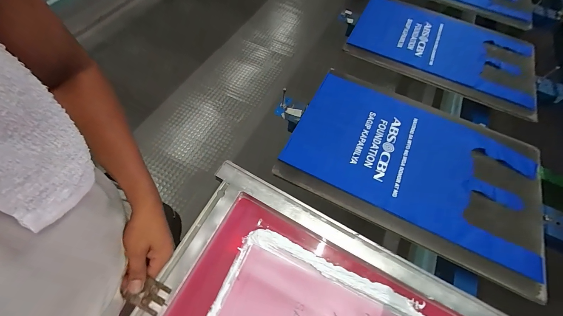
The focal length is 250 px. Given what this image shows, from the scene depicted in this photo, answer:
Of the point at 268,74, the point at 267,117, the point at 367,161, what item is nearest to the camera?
the point at 367,161

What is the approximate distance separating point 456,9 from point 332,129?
0.91m

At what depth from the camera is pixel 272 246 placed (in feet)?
1.45

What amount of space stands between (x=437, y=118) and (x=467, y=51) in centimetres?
33.3

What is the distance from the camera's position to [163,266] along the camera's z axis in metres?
0.38

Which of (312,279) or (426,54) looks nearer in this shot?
(312,279)

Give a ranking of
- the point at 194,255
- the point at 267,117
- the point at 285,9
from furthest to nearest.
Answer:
1. the point at 285,9
2. the point at 267,117
3. the point at 194,255

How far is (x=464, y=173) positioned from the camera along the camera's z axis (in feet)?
1.97

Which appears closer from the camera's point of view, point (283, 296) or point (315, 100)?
point (283, 296)

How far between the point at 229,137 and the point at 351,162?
3.626ft

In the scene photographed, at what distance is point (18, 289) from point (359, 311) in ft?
1.44

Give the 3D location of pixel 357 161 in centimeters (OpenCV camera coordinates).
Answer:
(18.6, 0.7, 60.8)

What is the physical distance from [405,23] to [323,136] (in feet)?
1.93

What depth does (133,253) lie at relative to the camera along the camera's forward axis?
35.2 centimetres

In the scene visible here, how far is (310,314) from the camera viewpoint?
1.337ft

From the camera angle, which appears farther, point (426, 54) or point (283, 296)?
point (426, 54)

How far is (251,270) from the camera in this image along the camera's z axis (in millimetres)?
422

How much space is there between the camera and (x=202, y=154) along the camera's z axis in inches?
59.78

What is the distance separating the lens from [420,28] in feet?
2.92

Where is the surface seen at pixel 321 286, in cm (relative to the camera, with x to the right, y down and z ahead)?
(6.9, 22.1, 42.9)

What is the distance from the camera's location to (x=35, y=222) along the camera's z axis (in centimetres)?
18.9

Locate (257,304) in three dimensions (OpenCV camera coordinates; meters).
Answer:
(-0.040, 0.238, 0.403)

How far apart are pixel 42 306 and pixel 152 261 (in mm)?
149
